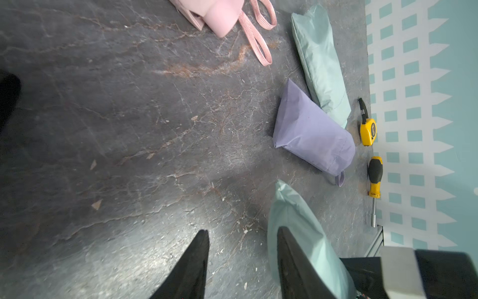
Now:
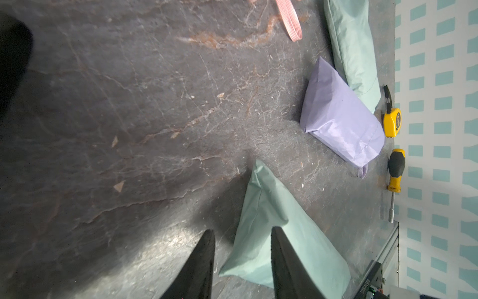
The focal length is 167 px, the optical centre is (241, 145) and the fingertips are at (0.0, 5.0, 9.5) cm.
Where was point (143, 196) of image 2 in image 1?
[119, 212]
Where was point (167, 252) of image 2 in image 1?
[142, 264]
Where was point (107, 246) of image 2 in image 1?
[85, 260]
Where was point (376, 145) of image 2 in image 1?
[347, 155]
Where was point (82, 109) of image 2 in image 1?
[63, 138]
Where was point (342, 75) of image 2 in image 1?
[312, 93]
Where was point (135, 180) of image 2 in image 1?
[112, 198]
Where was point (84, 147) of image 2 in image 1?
[64, 171]
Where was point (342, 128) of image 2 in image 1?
[311, 142]
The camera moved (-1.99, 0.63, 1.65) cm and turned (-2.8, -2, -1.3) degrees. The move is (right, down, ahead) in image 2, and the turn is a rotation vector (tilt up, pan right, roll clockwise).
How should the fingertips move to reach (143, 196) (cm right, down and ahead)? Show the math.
Match in image 1: (119, 212)
Lens distortion: small
Corrected for the turn = (119, 212) rotated by (2.8, 2, 1.3) degrees = (128, 199)
Shift in x = 128 - 143 = -15 px
Pixels from centre = 128 - 241 = -113 px
Depth = (focal length * move right - pixels from centre * move ahead) / shift = (167 * (-1.99) - (-113) * 1.65) / (-15) = (-332.33 - (-186.45)) / (-15) = -145.88 / (-15) = 9.7 cm
Right of the camera ~ -5.7 cm
Down from the camera ~ 2.8 cm
From the fingertips = (right, down, depth) - fingertips = (-5.7, 2.8, 9.7) - (0.0, 5.0, 9.5) = (-5.7, -2.2, 0.2) cm
Between the fingers? no
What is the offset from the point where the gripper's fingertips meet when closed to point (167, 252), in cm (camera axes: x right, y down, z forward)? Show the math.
Match in image 1: (142, 264)
Lens distortion: small
Corrected for the turn = (142, 264) rotated by (2.8, 2, 1.3) degrees = (150, 248)
Shift in x = 150 - 167 = -17 px
Pixels from centre = 150 - 241 = -91 px
Depth = (focal length * move right - pixels from centre * move ahead) / shift = (167 * (-1.99) - (-91) * 1.65) / (-17) = (-332.33 - (-150.15)) / (-17) = -182.18 / (-17) = 10.7 cm
Right of the camera ~ -4.8 cm
Down from the camera ~ 6.4 cm
From the fingertips = (right, down, depth) - fingertips = (-4.8, 6.4, 10.7) - (0.0, 5.0, 9.5) = (-4.8, 1.4, 1.2) cm
Between the fingers? maybe
